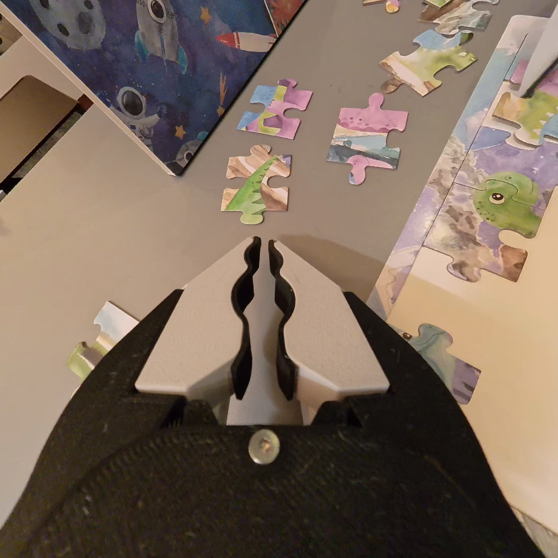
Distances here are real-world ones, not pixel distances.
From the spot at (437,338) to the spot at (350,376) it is nine centimetres.
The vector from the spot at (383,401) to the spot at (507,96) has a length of twenty-two centimetres.
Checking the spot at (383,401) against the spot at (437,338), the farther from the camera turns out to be the spot at (437,338).
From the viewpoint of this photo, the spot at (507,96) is seventeen centimetres away.
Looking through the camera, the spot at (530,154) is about sixteen centimetres away.
